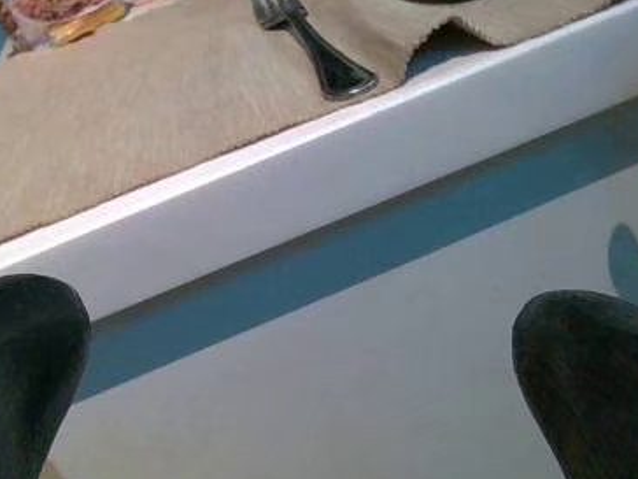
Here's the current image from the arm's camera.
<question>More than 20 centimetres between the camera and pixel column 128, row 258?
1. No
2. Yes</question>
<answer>2. Yes</answer>
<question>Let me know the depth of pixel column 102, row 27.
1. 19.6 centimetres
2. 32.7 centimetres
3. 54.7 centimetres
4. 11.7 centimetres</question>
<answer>3. 54.7 centimetres</answer>
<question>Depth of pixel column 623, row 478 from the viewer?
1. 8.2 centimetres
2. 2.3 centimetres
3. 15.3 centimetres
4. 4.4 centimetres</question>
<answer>1. 8.2 centimetres</answer>
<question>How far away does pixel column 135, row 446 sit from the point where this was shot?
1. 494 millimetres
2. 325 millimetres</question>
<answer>2. 325 millimetres</answer>
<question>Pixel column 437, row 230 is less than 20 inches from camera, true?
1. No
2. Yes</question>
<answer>2. Yes</answer>
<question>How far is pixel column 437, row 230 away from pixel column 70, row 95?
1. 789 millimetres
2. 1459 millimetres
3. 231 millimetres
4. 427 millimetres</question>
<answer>3. 231 millimetres</answer>
